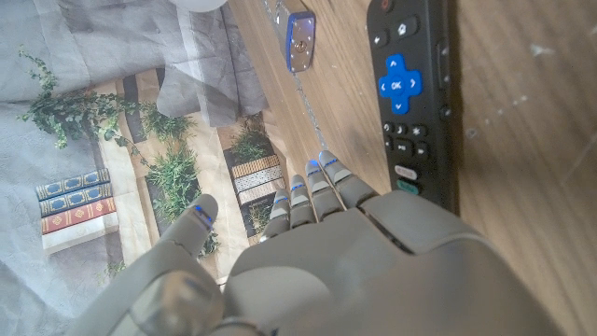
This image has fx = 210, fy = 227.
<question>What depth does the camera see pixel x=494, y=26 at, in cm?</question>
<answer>8.3 cm</answer>
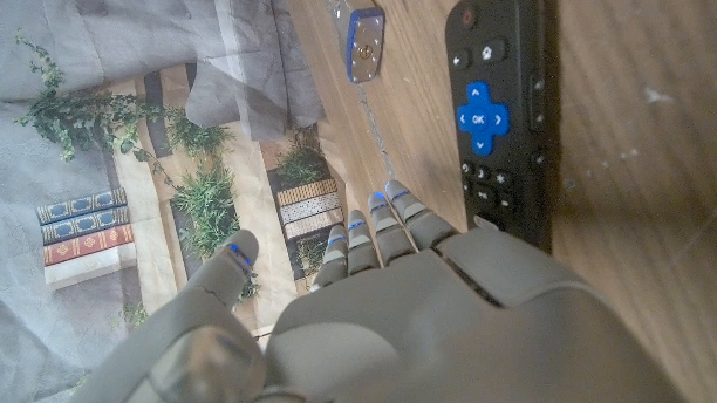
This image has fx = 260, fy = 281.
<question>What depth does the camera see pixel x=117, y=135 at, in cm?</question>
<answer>47.4 cm</answer>
